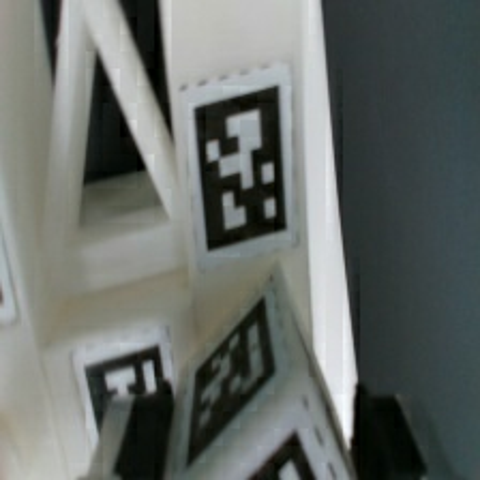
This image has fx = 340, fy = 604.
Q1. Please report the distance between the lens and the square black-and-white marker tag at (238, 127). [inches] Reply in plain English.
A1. Roughly 3.1 in.

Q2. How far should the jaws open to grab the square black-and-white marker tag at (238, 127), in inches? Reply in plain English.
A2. Roughly 1.0 in.

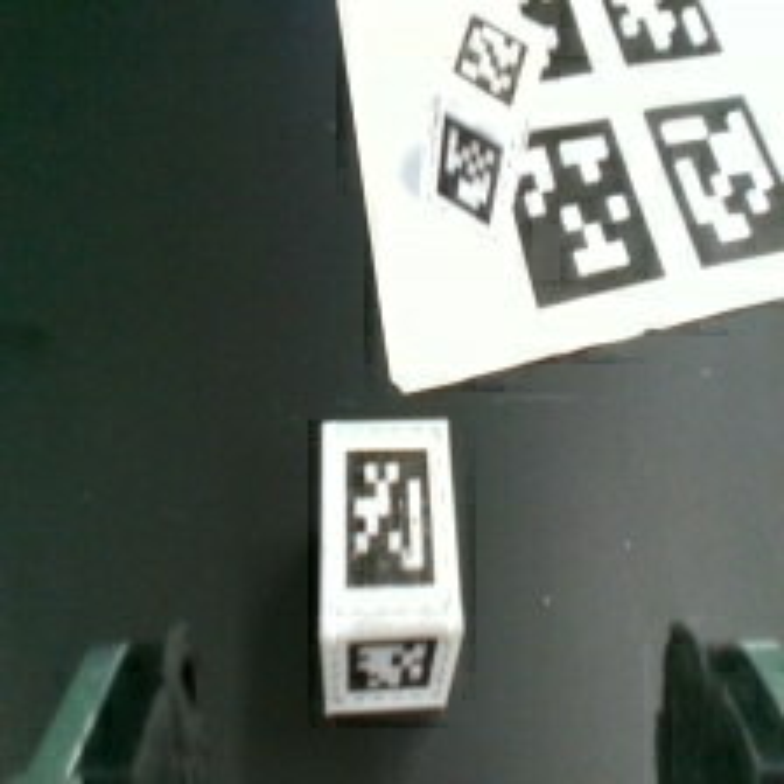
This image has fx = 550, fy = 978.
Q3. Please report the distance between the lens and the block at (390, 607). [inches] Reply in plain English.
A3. Roughly 4.7 in.

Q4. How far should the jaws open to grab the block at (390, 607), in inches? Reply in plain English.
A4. Roughly 1.2 in.

